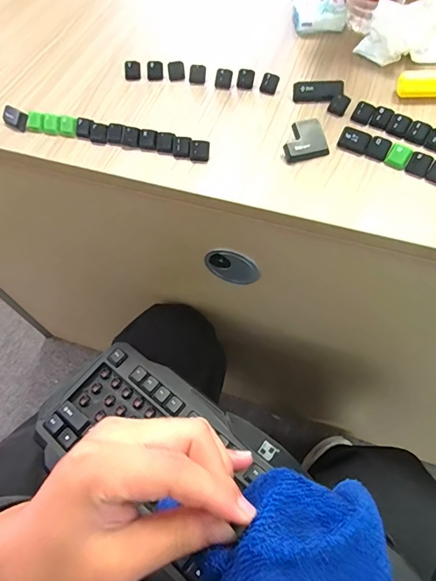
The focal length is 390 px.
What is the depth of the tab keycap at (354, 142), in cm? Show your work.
Endpoints: (340, 135), (367, 146)
True size ≈ 2.7 cm
Size in the image = sqrt((367 - 340)^2 + (146 - 135)^2) = 29 px
Depth = focal length * true size / size in the image = 390 * 2.7 / 29 = 36.3 cm
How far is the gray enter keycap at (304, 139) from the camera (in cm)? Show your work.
Endpoints: (283, 149), (326, 138)
True size ≈ 4.1 cm
Size in the image = sqrt((326 - 283)^2 + (149 - 138)^2) = 44 px
Depth = focal length * true size / size in the image = 390 * 4.1 / 44 = 36.3 cm
